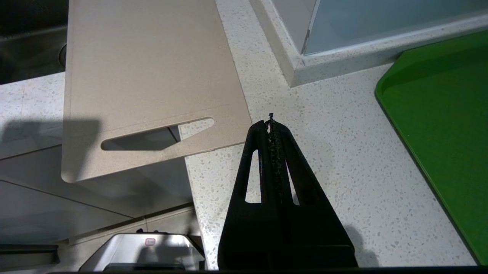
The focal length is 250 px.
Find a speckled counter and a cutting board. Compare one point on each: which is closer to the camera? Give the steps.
Speckled counter: pixel (343, 160), depth ≈ 30.8 cm
Cutting board: pixel (148, 72), depth ≈ 33.9 cm
Comparison: 30.8 < 33.9
Answer: speckled counter
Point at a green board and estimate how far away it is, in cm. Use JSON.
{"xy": [442, 102], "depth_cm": 34.1}
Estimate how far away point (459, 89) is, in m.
0.350
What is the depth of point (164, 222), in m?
1.073
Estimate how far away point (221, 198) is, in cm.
29.1
